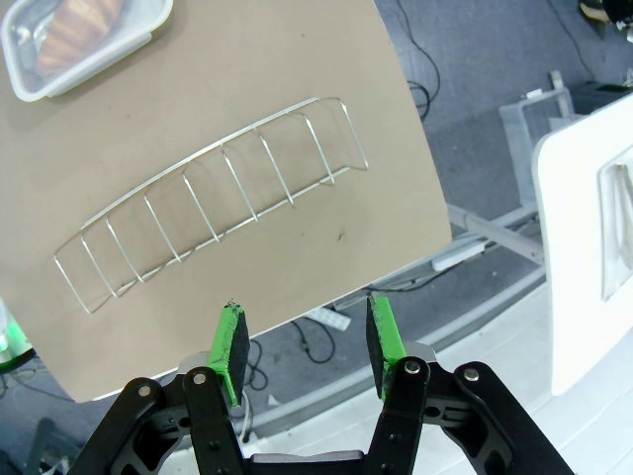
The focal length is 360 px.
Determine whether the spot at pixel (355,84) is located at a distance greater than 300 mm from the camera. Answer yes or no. Yes
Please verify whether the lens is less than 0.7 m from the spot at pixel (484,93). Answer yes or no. No
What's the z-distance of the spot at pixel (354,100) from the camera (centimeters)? 38.8
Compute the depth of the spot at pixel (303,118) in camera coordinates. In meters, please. 0.384
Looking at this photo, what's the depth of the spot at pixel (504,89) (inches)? 61.3
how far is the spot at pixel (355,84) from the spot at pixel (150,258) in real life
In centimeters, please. 31.3
